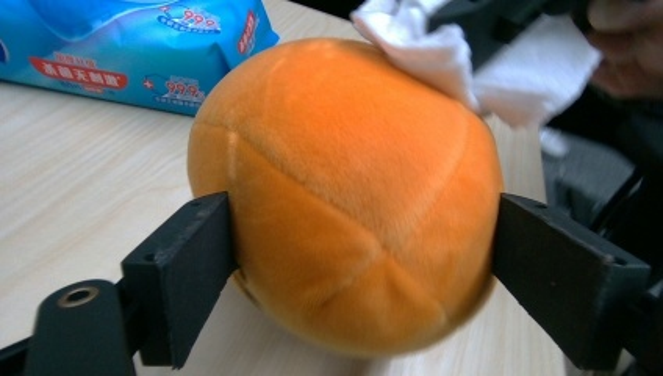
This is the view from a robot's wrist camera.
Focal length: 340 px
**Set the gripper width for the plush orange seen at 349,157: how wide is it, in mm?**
roughly 92 millimetres

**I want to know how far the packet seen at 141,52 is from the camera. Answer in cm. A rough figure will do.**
roughly 22 centimetres

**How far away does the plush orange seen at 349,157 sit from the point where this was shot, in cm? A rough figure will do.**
roughly 8 centimetres

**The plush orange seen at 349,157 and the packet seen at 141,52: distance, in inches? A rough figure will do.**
roughly 8 inches

